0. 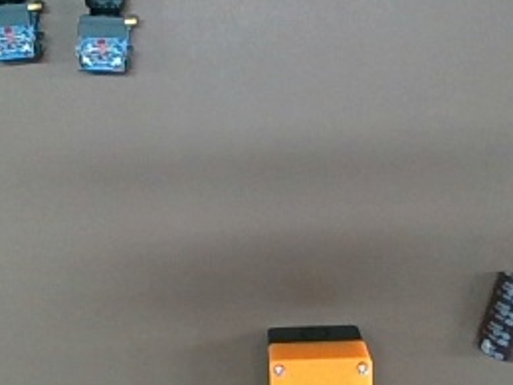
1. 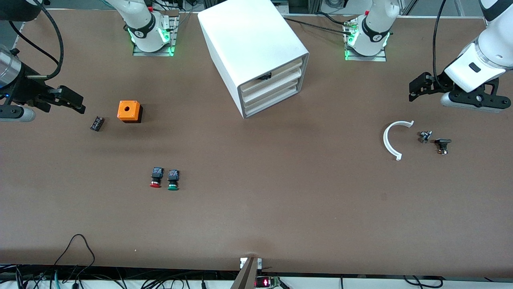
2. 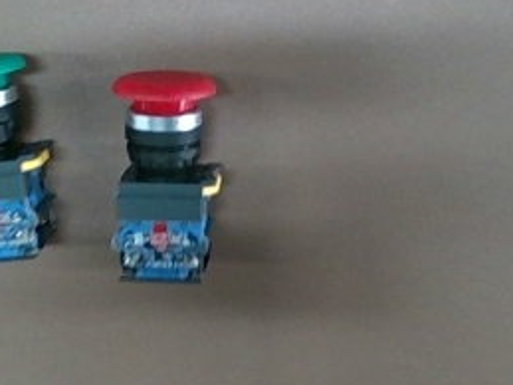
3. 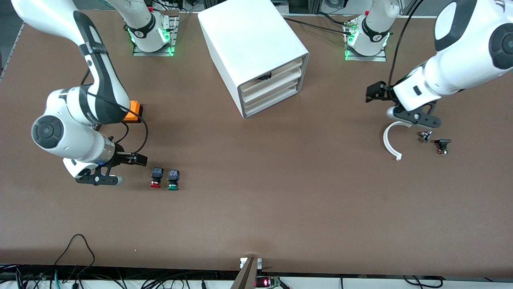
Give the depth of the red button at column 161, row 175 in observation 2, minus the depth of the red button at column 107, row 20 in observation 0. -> -0.239m
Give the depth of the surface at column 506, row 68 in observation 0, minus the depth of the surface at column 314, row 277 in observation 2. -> 0.240m
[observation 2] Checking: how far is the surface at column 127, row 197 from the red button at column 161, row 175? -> 0.015m
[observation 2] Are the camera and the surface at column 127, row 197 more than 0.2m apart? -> yes
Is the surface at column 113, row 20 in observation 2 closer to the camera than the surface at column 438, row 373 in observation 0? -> yes
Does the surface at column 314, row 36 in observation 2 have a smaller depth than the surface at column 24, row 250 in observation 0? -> yes
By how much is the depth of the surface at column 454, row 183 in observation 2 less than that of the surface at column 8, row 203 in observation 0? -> 0.270m
